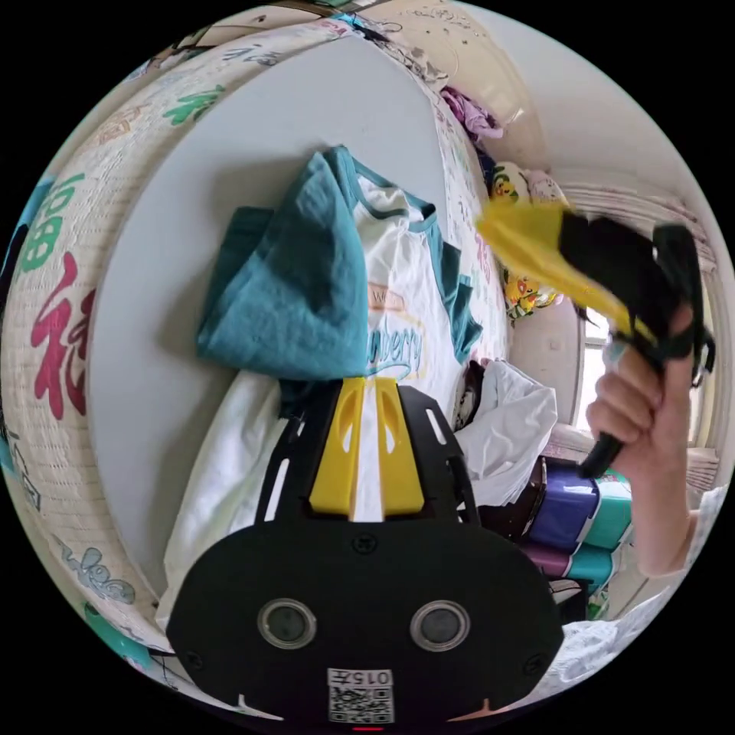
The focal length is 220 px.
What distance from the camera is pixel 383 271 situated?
0.809 feet

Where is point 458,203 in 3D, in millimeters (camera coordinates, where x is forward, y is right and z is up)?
(502, 269, 527)

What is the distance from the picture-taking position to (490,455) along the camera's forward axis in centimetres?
44.8

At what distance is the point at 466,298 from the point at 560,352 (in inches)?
57.66

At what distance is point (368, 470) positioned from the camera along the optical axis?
0.818 feet

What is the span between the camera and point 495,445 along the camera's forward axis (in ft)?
1.486

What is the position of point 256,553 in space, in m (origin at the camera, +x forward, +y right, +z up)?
(0.040, -0.031, -0.047)

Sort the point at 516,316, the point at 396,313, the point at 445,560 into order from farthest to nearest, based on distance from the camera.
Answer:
the point at 516,316 → the point at 396,313 → the point at 445,560

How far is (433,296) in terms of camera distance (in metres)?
0.348

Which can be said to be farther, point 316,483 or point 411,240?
point 411,240

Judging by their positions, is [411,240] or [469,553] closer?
[469,553]

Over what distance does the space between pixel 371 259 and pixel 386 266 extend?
0.028 meters

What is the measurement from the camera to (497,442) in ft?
1.489

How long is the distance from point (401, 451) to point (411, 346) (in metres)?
0.242

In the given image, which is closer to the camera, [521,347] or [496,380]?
[496,380]

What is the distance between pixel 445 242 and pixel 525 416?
0.464 m

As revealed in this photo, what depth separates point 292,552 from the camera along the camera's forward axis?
0.138 feet

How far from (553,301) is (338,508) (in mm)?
1611

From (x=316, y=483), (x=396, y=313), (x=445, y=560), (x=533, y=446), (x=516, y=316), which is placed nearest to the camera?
(x=445, y=560)

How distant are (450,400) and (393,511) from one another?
1.407 ft

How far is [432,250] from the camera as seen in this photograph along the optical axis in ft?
1.110

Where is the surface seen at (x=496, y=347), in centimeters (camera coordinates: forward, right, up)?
(90.3, 58.6, 12.6)

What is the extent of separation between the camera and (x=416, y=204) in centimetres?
29.0
